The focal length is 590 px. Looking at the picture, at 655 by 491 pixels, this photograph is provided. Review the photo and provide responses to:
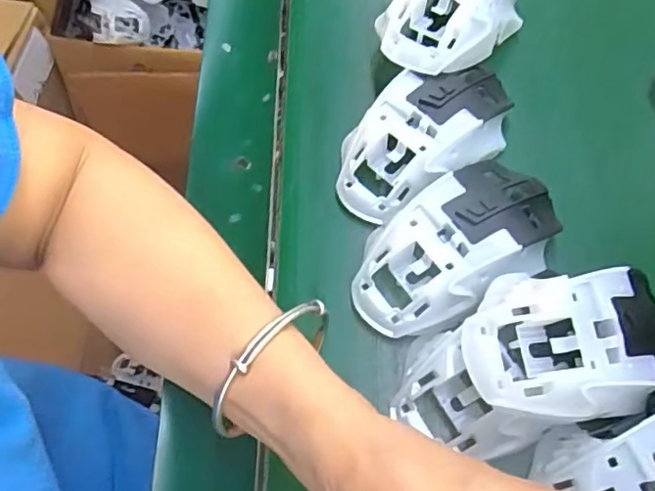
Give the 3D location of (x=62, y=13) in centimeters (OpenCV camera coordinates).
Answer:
(-37.7, -33.1, 83.8)

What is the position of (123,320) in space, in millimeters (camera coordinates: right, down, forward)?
(-91, 33, 262)

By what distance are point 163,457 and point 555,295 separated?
0.197 metres

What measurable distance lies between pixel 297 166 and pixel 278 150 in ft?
0.063

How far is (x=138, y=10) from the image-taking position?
81.9cm

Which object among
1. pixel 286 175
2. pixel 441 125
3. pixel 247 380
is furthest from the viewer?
pixel 286 175

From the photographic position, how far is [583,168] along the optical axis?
14.30 inches

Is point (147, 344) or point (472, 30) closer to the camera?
point (147, 344)

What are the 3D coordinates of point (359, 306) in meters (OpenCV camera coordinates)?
(0.017, 0.032, 0.307)

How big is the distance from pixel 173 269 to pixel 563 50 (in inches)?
12.16

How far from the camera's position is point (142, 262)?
0.260 meters

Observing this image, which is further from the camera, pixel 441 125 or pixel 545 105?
pixel 545 105

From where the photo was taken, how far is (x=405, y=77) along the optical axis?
0.331 metres

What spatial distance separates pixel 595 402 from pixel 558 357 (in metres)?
0.023

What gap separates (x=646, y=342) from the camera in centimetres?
25.2

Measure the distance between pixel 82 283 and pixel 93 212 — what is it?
1.30 inches

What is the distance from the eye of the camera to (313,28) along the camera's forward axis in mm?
401

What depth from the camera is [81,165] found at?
11.15 inches

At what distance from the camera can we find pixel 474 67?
342mm

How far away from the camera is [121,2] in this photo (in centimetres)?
81.5

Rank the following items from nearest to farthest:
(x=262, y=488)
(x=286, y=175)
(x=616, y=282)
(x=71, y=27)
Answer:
1. (x=616, y=282)
2. (x=262, y=488)
3. (x=286, y=175)
4. (x=71, y=27)

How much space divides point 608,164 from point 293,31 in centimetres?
22.2

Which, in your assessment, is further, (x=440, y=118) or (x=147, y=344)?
(x=440, y=118)
